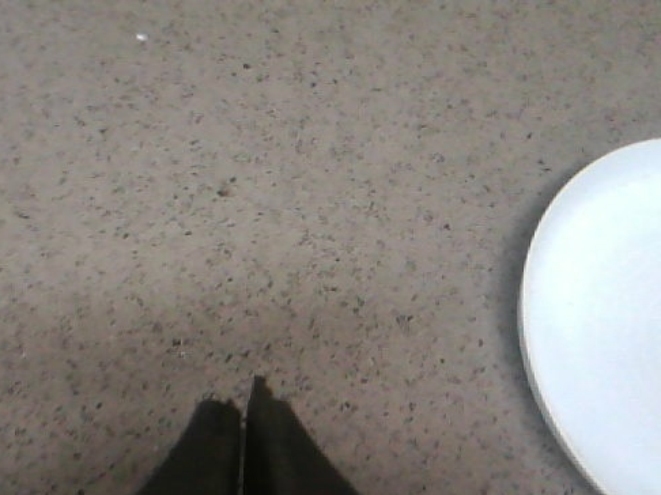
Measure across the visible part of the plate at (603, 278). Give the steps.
Real span ≈ 13.8 cm
Edges: (601, 158), (601, 491)
Span in pixels = 491 − 158 = 333 px
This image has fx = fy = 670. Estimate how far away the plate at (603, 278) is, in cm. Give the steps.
Distance from the camera = focal length × real span / span in pixels = 670 × 13.8 / 333 = 27.8 cm
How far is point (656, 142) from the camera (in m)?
0.292
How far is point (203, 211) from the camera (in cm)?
28.2
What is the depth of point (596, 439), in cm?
25.5
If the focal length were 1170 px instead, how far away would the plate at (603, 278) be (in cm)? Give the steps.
Distance from the camera = focal length × real span / span in pixels = 1170 × 13.8 / 333 = 48.5 cm
